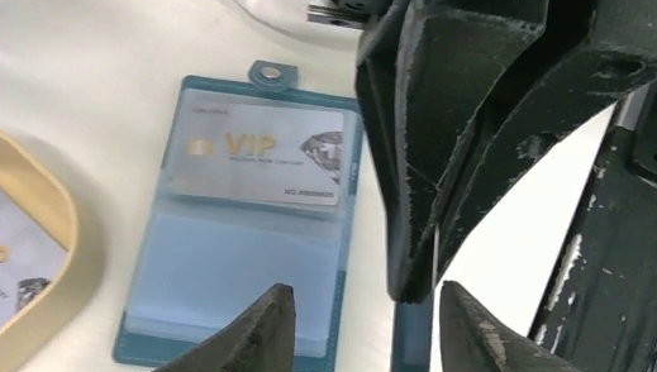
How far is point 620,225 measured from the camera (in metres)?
0.291

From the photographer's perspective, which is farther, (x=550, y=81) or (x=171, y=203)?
(x=171, y=203)

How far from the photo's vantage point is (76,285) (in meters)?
0.249

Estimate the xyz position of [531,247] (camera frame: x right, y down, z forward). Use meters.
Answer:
(0.110, 0.033, 0.287)

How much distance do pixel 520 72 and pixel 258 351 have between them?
7.6 cm

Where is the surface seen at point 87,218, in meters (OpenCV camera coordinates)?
(-0.113, 0.016, 0.266)

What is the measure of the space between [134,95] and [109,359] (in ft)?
0.471

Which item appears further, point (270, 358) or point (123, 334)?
point (123, 334)

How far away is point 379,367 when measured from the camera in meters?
0.261

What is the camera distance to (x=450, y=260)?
16.2 centimetres

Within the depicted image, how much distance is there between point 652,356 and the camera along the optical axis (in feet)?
0.861

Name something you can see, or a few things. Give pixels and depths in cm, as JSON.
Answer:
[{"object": "tray", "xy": [74, 244], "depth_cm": 23.9}, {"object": "silver card", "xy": [263, 149], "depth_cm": 29.4}, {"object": "card holder", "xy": [222, 282], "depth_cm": 26.5}]

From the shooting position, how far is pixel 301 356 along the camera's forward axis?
0.255m

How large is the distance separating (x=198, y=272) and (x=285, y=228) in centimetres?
4.7

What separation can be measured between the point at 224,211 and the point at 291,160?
44mm

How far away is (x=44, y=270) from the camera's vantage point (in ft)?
0.882

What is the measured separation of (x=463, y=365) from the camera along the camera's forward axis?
103 mm
